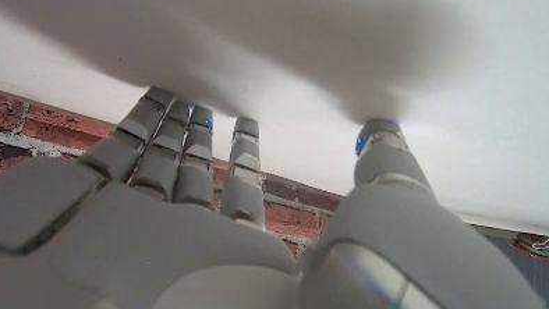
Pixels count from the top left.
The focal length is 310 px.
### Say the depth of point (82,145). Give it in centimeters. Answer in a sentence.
Measured from the camera, point (82,145) is 49.1 centimeters away.

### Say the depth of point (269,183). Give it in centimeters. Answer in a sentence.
Measured from the camera, point (269,183) is 70.9 centimeters away.

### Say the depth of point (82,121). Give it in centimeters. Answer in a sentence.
Measured from the camera, point (82,121) is 49.1 centimeters away.

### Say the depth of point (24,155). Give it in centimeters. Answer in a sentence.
Measured from the camera, point (24,155) is 44.2 centimeters away.

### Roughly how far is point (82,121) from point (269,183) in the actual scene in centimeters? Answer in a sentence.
Going straight from point (82,121) to point (269,183) covers 40.2 centimeters.

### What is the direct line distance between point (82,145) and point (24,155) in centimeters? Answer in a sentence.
The vector from point (82,145) to point (24,155) has a length of 8.8 centimeters.

